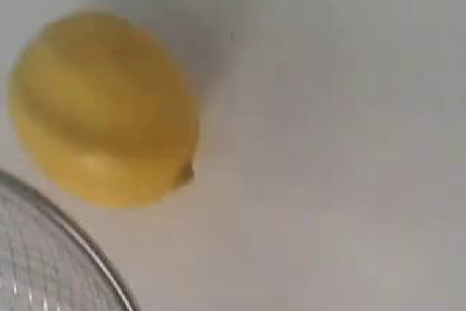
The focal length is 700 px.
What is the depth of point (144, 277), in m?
0.260
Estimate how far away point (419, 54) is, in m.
0.254
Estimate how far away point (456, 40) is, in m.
0.253
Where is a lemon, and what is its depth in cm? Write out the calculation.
Location: (103, 107)
Opposite edges: (33, 38), (180, 185)
Size in pixels = √((180 - 33)² + (185 - 38)²) = 208 px
True size ≈ 6.3 cm
Distance = focal length · true size / size in pixels = 700 · 6.3 / 208 = 21.2 cm
